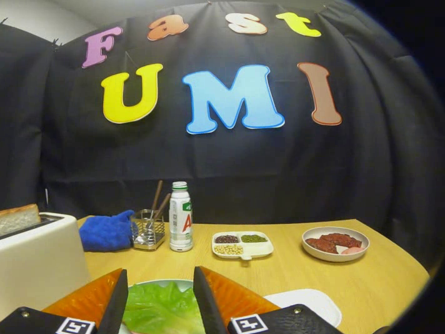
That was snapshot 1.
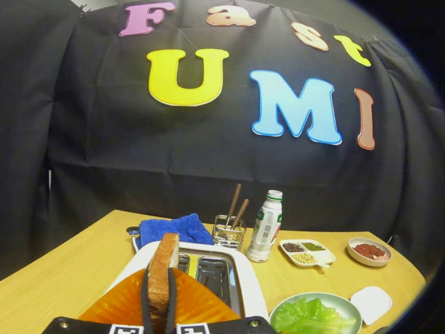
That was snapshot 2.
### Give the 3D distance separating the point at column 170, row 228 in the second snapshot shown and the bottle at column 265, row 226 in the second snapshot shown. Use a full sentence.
The 3D distance between the point at column 170, row 228 in the second snapshot shown and the bottle at column 265, row 226 in the second snapshot shown comes to 23.0 centimetres.

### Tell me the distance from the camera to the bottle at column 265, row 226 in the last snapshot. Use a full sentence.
The depth at the bottle at column 265, row 226 in the last snapshot is 46.6 centimetres.

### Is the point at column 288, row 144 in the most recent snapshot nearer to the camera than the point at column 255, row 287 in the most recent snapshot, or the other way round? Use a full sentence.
Comparing the point at column 255, row 287 in the most recent snapshot and the point at column 288, row 144 in the most recent snapshot, the smaller distance from the camera belongs to the point at column 255, row 287 in the most recent snapshot.

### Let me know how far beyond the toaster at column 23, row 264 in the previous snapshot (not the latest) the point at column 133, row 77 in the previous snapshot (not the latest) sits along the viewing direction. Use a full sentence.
Measured from the camera, the point at column 133, row 77 in the previous snapshot (not the latest) sits behind the toaster at column 23, row 264 in the previous snapshot (not the latest) by 66.9 centimetres.

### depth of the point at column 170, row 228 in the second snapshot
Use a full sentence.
The z-distance from the camera to the point at column 170, row 228 in the second snapshot is 45.2 centimetres.

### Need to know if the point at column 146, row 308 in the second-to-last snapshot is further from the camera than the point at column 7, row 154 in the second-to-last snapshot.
no

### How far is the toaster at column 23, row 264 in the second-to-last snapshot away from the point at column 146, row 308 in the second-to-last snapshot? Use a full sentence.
The vector from the toaster at column 23, row 264 in the second-to-last snapshot to the point at column 146, row 308 in the second-to-last snapshot has a length of 18.8 centimetres.

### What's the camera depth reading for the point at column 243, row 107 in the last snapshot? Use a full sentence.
From the lens, the point at column 243, row 107 in the last snapshot is about 72.3 centimetres away.

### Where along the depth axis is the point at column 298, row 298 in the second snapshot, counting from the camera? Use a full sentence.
The point at column 298, row 298 in the second snapshot sits 29.6 centimetres from the camera.

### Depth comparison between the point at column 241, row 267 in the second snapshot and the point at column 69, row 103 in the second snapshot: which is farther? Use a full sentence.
As for the point at column 241, row 267 in the second snapshot and the point at column 69, row 103 in the second snapshot, the farther away is the point at column 69, row 103 in the second snapshot.

